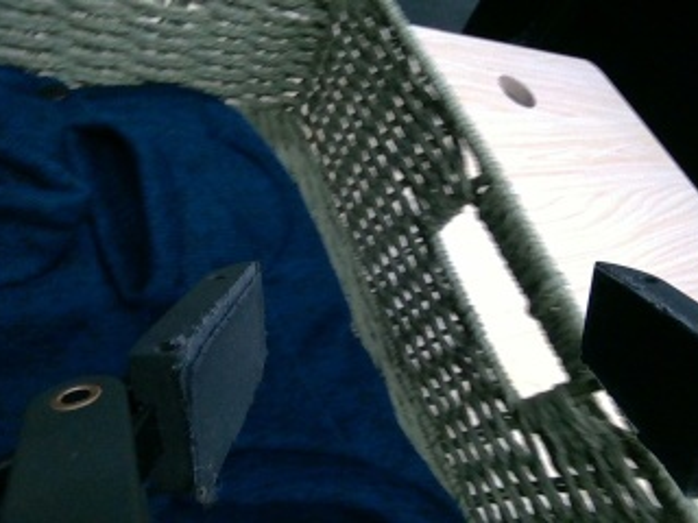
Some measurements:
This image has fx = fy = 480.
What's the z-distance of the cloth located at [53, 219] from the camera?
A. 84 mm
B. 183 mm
B
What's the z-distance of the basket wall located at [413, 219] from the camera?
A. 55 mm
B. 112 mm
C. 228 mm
C
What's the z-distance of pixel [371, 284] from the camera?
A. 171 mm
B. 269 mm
B
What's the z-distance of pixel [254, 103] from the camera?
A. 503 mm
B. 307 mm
B
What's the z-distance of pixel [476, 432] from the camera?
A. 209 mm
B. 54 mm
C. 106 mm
A
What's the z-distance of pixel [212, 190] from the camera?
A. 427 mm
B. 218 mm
B
